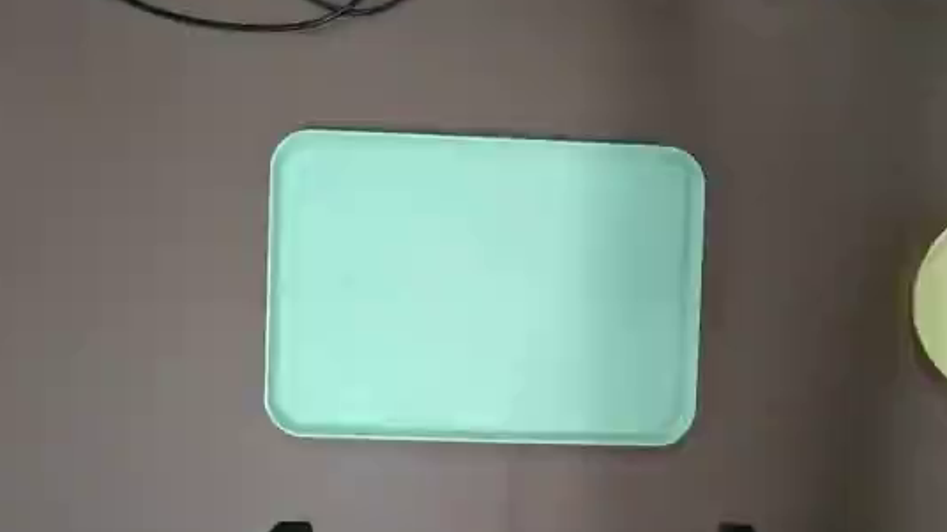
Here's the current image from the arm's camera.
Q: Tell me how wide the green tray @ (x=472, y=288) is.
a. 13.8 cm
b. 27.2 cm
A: b.
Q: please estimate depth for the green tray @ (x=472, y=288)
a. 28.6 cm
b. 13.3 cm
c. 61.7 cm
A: c.
